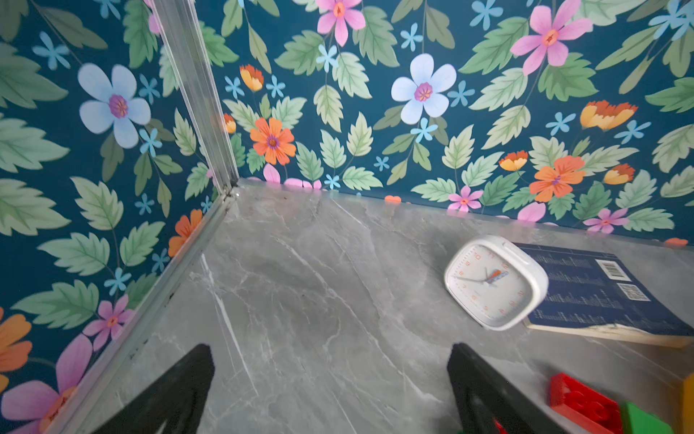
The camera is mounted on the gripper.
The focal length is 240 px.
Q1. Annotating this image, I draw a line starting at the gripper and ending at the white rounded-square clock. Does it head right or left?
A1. right

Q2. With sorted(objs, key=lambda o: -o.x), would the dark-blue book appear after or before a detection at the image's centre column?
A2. before

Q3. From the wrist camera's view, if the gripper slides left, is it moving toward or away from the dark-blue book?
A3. away from

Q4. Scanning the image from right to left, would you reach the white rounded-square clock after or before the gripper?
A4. before

